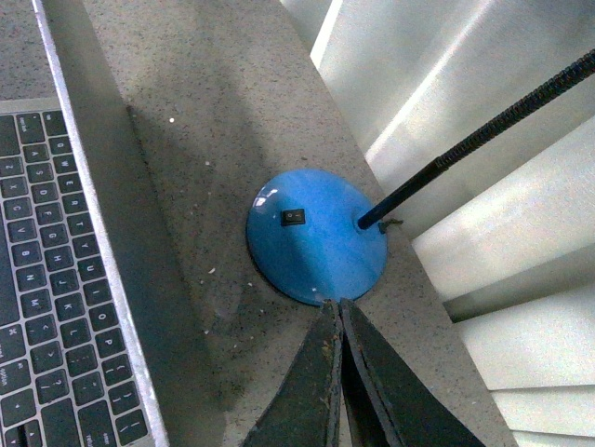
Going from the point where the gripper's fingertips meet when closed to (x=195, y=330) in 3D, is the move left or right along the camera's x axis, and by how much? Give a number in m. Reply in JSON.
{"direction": "left", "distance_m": 0.082}

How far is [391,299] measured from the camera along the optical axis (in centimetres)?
35.6

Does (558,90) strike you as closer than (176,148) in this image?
Yes

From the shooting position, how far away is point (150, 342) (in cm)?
9.4

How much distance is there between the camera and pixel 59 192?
0.291m

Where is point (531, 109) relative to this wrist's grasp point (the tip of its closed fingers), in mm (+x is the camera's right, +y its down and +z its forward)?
(118, -86, 97)

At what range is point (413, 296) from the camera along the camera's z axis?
0.365m

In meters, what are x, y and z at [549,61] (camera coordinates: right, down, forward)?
(0.176, -0.116, 0.257)

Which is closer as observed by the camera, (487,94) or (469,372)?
(487,94)

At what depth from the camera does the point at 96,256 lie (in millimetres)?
278

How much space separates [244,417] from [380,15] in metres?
0.399

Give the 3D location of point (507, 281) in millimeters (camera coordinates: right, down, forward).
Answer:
(185, 48, 325)

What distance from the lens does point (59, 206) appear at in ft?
0.936

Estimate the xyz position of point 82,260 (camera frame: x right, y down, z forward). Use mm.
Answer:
(-161, 24, 273)

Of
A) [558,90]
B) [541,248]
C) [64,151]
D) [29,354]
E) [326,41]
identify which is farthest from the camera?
[326,41]

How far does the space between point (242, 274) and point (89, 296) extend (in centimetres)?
11.6

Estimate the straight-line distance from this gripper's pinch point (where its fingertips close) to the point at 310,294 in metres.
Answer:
0.221

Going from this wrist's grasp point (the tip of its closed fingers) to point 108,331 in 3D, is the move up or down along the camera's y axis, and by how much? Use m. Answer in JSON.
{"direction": "down", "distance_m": 0.051}

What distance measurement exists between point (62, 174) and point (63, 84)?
229 millimetres

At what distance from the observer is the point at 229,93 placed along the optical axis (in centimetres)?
40.4

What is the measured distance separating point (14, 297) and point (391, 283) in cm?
30.8

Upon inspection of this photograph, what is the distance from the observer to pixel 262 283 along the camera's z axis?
0.320 metres

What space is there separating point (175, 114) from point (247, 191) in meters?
0.109

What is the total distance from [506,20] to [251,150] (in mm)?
238

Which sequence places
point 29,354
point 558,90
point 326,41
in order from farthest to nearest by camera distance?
1. point 326,41
2. point 29,354
3. point 558,90

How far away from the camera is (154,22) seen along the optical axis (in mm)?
416

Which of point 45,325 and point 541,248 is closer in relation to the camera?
point 45,325
